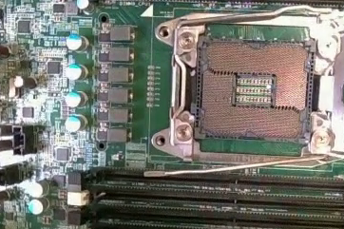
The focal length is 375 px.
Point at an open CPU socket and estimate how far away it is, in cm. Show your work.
Position in the image: (249, 97)
Edges: (193, 88), (313, 90)
Size in pixels = sqrt((313 - 193)^2 + (90 - 88)^2) = 120 px
Real size ≈ 6.0 cm
Distance = focal length * real size / size in pixels = 375 * 6.0 / 120 = 18.8 cm
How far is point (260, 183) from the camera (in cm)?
19.3
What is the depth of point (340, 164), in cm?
19.2
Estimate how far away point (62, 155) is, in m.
0.201
